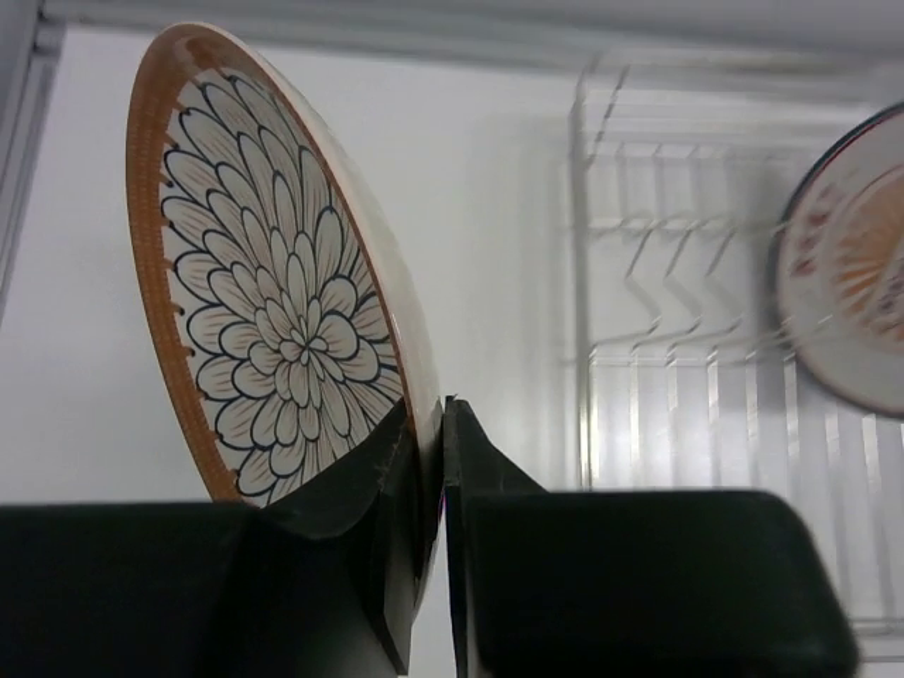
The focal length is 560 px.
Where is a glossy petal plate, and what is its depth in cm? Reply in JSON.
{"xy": [839, 262], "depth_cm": 40.0}
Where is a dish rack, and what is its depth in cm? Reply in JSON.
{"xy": [698, 399], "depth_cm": 43.3}
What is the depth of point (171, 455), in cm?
41.6
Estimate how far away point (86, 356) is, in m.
0.427
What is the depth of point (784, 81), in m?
0.481
